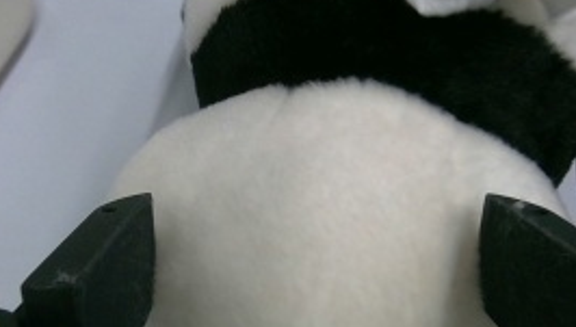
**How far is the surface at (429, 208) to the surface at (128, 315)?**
roughly 0.059 meters

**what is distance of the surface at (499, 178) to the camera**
roughly 0.097 meters

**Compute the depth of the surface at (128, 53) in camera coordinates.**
roughly 0.253 meters

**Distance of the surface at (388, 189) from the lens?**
roughly 0.090 meters

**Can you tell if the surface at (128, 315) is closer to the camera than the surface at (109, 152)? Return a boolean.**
true

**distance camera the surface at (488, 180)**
roughly 0.096 meters

